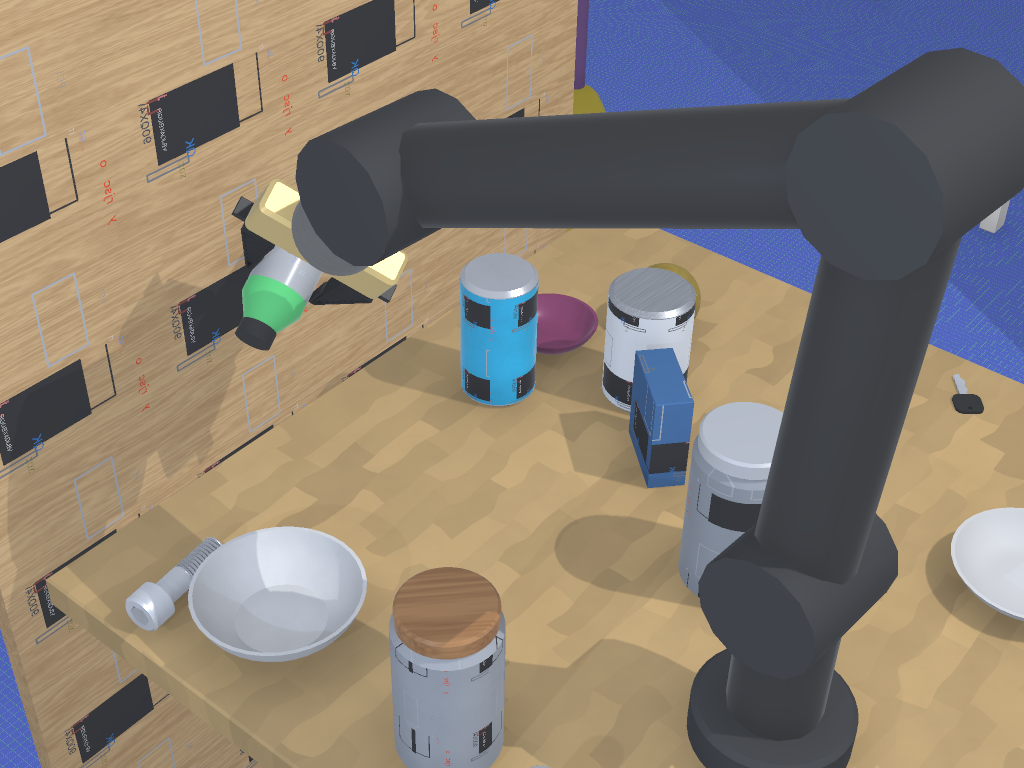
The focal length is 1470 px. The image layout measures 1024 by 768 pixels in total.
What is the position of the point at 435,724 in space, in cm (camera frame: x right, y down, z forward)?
(-4.8, 21.6, 92.9)

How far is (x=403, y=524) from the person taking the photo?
3.818 feet

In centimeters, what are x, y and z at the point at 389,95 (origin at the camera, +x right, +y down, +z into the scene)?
(-10.8, -25.3, 128.6)

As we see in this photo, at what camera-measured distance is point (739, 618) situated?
2.938ft

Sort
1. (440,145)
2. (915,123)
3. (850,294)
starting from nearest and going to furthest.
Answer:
(915,123) < (850,294) < (440,145)

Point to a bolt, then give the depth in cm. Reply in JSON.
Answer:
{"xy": [167, 590], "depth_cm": 107.2}

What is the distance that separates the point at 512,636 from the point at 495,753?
0.117 m

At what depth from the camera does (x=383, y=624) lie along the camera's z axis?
1.080 m

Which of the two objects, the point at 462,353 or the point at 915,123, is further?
the point at 462,353

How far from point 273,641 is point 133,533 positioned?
0.554 feet

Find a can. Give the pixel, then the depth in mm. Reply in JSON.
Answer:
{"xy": [645, 325], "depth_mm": 1212}

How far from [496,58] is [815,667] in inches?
27.80

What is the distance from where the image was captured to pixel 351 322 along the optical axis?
54.26 inches

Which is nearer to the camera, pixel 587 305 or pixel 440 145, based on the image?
pixel 440 145

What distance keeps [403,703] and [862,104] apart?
1.575 ft

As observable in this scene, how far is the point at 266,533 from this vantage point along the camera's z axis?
110.5 cm

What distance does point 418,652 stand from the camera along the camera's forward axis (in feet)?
2.942

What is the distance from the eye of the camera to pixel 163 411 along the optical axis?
4.016ft

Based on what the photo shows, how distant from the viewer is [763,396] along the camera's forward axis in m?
1.299
